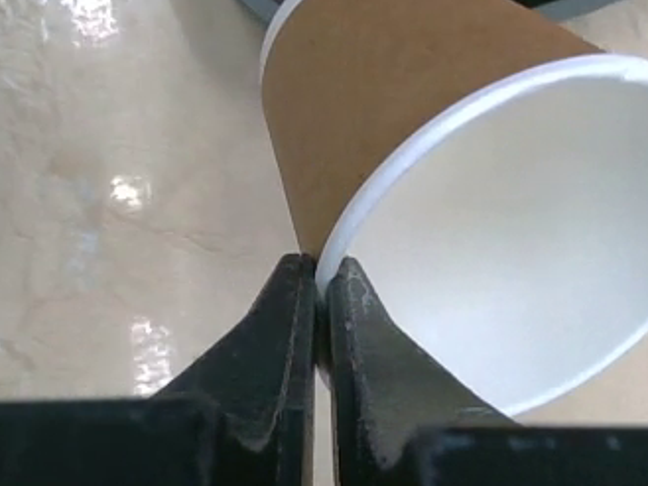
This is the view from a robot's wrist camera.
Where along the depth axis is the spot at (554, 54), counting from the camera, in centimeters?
Maybe 12.5 cm.

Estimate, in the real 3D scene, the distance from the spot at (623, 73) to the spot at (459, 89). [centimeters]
I'd say 2.8 cm.

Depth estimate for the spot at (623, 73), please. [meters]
Estimated at 0.125 m.

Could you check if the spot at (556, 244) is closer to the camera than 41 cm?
yes

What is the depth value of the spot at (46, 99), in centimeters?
Close to 30.1 cm.

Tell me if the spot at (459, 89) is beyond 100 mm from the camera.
yes

